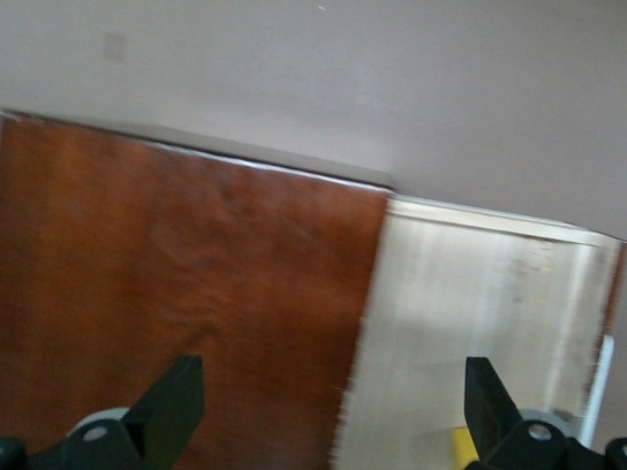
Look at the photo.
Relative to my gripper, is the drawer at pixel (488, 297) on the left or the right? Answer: right
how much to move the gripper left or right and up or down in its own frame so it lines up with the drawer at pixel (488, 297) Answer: right 120 mm / down 46 mm
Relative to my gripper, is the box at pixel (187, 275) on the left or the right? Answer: left
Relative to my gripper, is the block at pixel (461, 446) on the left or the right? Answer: right
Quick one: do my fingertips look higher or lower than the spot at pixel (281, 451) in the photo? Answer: higher
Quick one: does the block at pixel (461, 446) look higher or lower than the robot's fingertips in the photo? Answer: lower
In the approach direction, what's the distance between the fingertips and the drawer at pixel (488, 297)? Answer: 227 mm
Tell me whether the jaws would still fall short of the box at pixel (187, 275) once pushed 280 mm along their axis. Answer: no
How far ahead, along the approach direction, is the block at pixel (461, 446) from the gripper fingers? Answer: 220 mm
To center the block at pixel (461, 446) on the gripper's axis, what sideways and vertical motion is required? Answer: right 98 mm / down 181 mm
